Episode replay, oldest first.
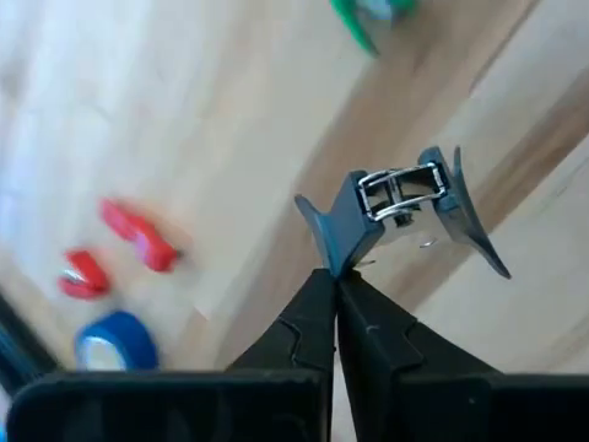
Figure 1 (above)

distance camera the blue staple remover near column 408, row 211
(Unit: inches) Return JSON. {"value_in": 3.2}
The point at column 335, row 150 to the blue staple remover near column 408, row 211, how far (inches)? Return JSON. {"value_in": 4.7}
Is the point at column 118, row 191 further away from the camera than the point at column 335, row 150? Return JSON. {"value": true}
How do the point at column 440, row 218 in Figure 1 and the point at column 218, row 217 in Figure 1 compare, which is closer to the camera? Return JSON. {"value": "point at column 440, row 218 in Figure 1"}
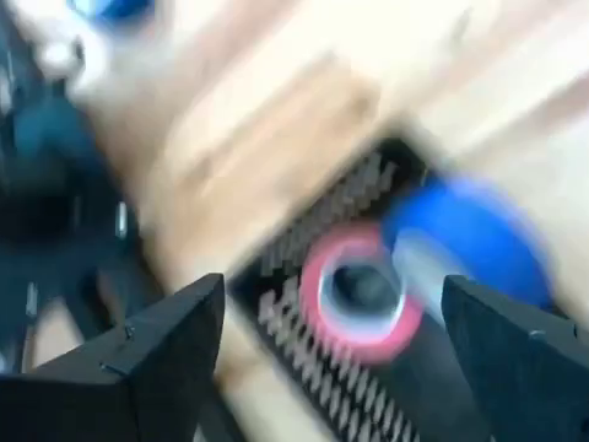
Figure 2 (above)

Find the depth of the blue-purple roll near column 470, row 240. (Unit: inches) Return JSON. {"value_in": 5.5}
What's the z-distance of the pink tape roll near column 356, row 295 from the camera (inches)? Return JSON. {"value_in": 7.9}
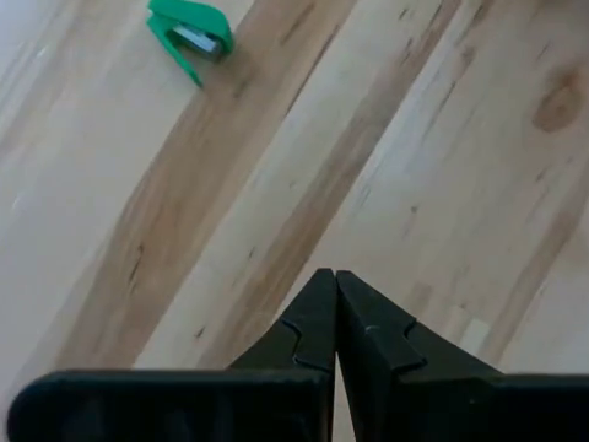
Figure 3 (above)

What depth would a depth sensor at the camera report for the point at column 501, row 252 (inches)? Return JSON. {"value_in": 7.3}
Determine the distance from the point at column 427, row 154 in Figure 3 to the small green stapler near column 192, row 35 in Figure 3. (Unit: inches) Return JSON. {"value_in": 4.8}
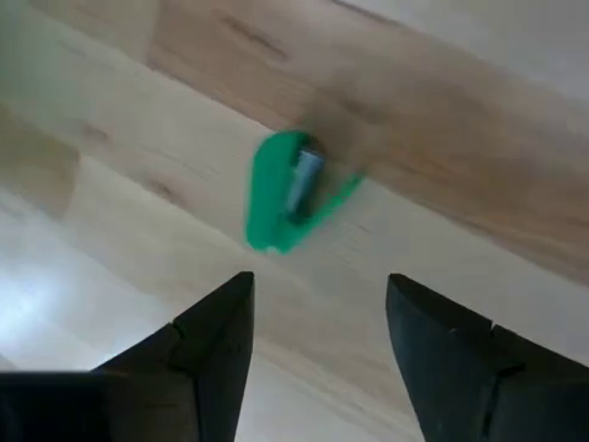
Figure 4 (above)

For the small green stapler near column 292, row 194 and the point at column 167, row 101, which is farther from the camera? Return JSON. {"value": "point at column 167, row 101"}
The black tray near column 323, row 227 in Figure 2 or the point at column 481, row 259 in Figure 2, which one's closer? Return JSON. {"value": "point at column 481, row 259 in Figure 2"}
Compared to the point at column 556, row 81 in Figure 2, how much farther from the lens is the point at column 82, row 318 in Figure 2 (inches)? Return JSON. {"value_in": 4.2}
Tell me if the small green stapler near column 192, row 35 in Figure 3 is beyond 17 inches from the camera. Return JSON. {"value": false}
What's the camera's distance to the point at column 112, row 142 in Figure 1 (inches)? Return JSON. {"value_in": 10.5}
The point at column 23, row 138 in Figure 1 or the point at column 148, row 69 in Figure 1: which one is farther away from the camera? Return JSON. {"value": "point at column 23, row 138 in Figure 1"}
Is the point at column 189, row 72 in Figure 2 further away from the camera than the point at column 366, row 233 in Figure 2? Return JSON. {"value": true}
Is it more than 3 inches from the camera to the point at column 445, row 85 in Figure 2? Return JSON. {"value": true}
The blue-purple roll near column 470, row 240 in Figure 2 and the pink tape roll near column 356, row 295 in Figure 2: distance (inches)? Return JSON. {"value_in": 3.0}
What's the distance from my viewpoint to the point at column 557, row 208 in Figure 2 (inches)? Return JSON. {"value_in": 7.4}
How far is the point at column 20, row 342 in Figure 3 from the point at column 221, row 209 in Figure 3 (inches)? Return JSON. {"value_in": 4.5}
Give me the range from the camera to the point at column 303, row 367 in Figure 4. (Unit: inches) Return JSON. {"value_in": 6.1}
